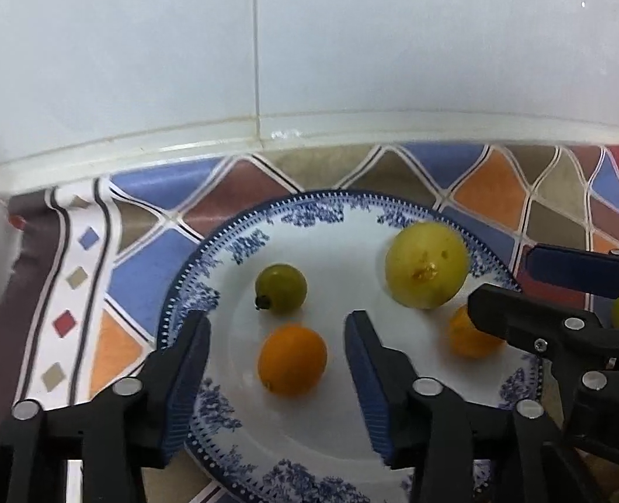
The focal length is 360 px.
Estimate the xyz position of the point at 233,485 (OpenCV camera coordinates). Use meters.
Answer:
(-0.029, 0.098, 0.124)

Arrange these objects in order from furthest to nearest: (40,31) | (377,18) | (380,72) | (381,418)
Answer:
(380,72) > (377,18) > (40,31) > (381,418)

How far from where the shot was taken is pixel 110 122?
0.686ft

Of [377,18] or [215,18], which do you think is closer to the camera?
[215,18]

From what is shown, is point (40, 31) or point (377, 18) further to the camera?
point (377, 18)

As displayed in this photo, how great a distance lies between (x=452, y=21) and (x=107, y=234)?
11.99 inches

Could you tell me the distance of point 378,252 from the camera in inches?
9.16

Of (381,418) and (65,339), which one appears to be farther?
(65,339)

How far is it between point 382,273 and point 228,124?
0.480 ft

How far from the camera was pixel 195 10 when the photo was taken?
174mm

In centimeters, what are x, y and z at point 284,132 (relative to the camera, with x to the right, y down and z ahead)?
(-1.8, -8.6, 25.0)

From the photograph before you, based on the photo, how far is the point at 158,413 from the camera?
2.83 inches

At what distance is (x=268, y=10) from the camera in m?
0.186

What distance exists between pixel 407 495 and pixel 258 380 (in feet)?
0.299

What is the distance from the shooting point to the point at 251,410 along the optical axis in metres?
0.155

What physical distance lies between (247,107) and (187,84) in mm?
46

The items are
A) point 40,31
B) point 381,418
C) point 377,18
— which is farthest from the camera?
point 377,18

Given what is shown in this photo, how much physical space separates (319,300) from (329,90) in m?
0.148

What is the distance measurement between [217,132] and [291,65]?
7.1 centimetres

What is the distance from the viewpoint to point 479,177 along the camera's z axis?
0.922 ft

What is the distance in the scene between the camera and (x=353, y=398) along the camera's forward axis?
0.545 feet

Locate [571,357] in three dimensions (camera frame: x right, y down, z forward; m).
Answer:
(0.076, 0.032, 0.080)

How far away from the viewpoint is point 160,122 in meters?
0.223
